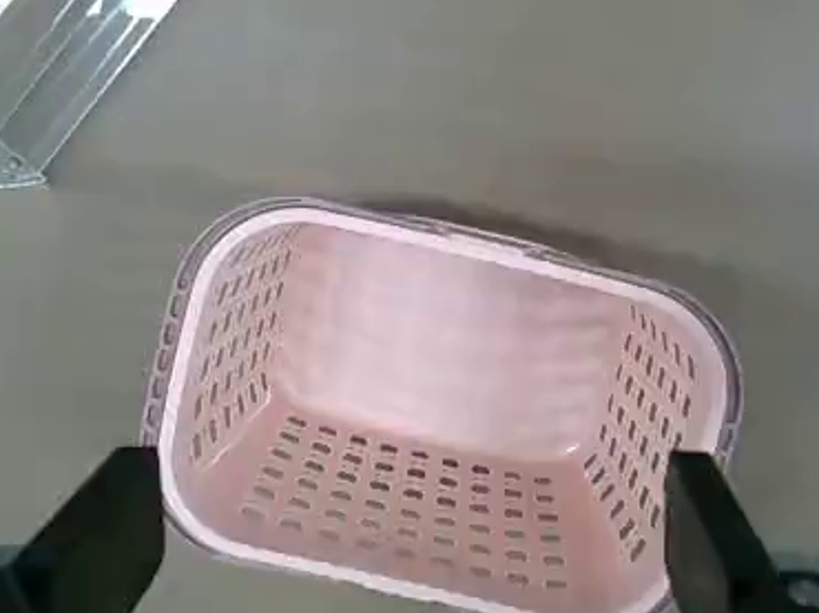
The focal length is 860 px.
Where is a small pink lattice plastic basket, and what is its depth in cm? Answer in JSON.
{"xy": [428, 410], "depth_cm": 61.3}
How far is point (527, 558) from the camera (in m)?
0.501
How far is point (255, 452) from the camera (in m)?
0.531
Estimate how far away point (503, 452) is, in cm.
61.2
